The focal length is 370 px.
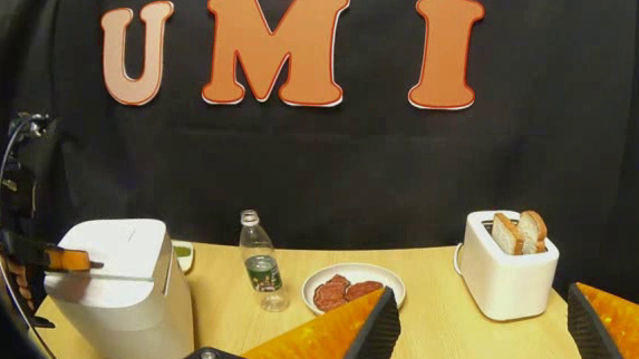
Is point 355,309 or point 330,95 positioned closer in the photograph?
point 355,309

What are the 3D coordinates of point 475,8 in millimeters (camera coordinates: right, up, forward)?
(336, 460, 691)

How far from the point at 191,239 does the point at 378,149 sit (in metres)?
0.654

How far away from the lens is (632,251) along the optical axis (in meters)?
0.657

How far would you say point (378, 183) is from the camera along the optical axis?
0.886 m

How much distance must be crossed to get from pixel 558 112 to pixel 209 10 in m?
0.958

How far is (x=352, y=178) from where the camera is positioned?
891mm

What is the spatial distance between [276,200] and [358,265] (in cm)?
30.3

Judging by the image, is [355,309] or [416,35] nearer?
[355,309]

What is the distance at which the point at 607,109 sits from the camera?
2.307 feet

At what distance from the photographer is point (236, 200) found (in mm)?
964

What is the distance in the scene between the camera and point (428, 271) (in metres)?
0.739

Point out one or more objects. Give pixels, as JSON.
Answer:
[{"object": "cooker", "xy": [123, 293]}]

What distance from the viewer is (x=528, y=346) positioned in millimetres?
456

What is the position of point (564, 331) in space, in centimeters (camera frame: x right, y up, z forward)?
(37.2, -31.7, 45.6)

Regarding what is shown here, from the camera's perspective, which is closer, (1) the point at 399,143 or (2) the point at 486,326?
(2) the point at 486,326

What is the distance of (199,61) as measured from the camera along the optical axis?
2.790ft

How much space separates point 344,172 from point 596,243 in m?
0.793
